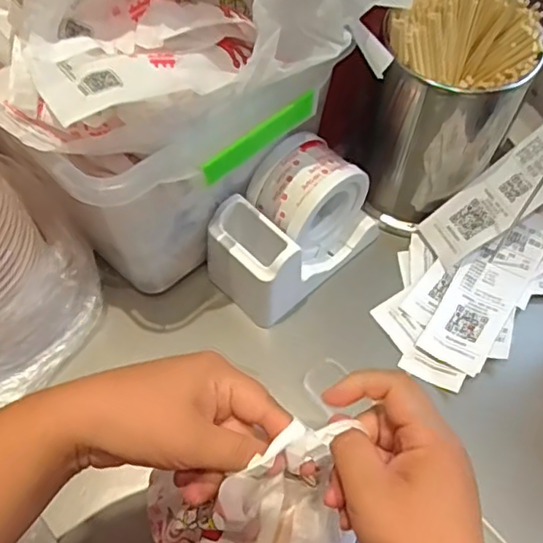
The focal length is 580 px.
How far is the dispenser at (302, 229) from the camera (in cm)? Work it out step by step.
Edge pixels: (225, 294), (355, 165)
Actual size ≈ 15.9 cm
Size in pixels = √((355 - 225)² + (294 - 165)²) = 183 px
Depth = focal length × actual size / size in pixels = 580 × 15.9 / 183 = 50.4 cm
